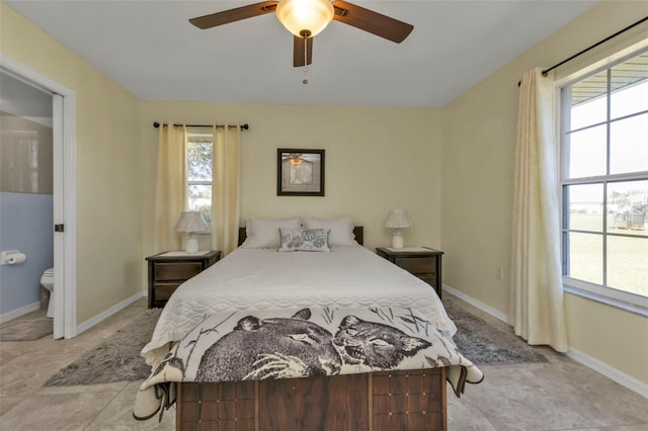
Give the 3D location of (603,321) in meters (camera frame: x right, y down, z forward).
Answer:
(1.89, 0.71, 1.93)

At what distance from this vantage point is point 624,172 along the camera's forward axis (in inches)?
74.5

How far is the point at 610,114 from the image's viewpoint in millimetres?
1991

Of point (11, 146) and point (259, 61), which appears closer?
point (259, 61)

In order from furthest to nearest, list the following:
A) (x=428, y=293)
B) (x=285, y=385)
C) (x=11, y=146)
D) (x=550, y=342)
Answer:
1. (x=11, y=146)
2. (x=550, y=342)
3. (x=428, y=293)
4. (x=285, y=385)

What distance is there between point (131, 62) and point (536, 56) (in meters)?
3.67

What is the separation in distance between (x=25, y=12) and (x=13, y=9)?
7 cm

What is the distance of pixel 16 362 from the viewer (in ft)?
6.79

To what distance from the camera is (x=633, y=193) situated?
1856 millimetres

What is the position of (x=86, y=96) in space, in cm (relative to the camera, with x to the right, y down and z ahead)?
(-226, -113, 272)

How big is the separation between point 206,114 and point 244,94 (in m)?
0.63

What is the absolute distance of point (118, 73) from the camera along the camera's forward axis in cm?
295

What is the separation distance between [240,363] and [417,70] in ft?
9.73

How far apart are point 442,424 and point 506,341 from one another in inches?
58.6

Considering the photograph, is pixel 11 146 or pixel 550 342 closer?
pixel 550 342

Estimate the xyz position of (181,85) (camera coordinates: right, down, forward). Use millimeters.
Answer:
(-1595, -1459, 3205)

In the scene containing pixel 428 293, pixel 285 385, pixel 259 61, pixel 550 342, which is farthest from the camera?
pixel 259 61

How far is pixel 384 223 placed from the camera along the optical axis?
12.8 feet

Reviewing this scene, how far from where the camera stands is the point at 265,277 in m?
1.94

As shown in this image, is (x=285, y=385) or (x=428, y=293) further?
(x=428, y=293)

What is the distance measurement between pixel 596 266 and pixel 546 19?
185 centimetres

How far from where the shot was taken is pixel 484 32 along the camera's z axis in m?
2.27

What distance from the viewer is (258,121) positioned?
12.3 ft
